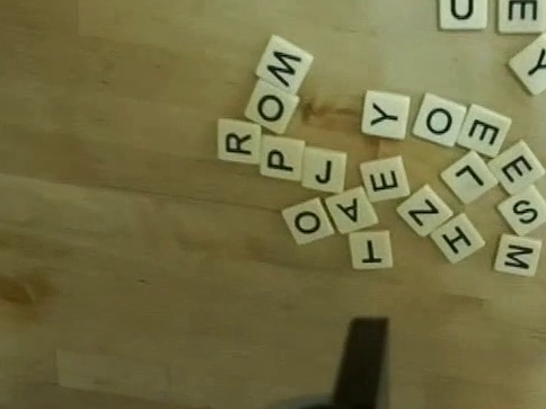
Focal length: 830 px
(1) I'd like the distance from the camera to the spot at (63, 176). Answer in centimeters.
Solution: Estimated at 40.1 cm.
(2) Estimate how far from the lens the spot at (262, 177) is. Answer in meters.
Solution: Roughly 0.377 m from the viewpoint.
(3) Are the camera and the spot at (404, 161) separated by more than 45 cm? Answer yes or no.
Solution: no
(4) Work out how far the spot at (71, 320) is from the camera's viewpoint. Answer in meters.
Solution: It's roughly 0.435 m from the lens.
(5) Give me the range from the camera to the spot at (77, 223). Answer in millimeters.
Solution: It's roughly 410 mm from the lens.
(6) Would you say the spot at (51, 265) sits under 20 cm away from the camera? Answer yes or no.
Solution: no
